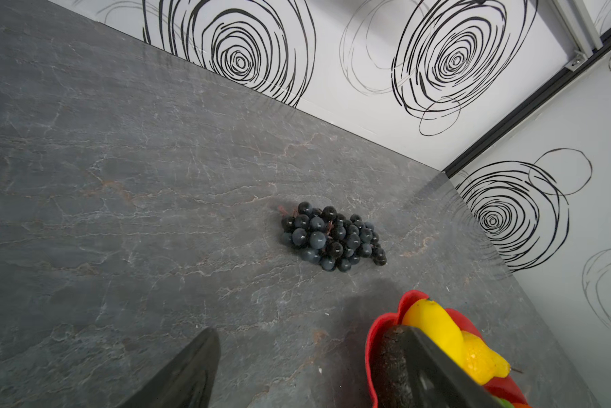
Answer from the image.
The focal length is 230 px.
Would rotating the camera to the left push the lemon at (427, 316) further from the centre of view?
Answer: yes
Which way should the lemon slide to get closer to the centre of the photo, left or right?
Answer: left
